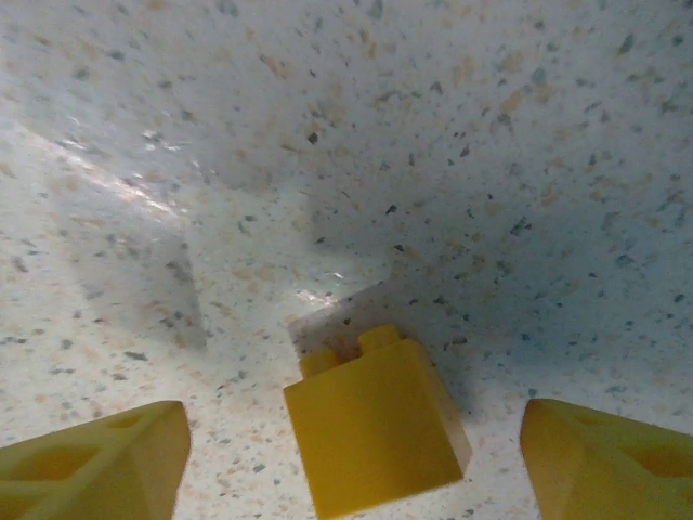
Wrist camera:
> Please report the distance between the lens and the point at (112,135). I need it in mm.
Close to 86 mm.
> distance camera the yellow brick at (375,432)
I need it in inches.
3.5 in, roughly.
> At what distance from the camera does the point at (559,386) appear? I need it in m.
0.108 m from the camera.
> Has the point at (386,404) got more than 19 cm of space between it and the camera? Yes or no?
No.
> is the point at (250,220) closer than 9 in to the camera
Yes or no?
Yes.
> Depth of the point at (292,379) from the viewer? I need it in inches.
Around 4.3 in.
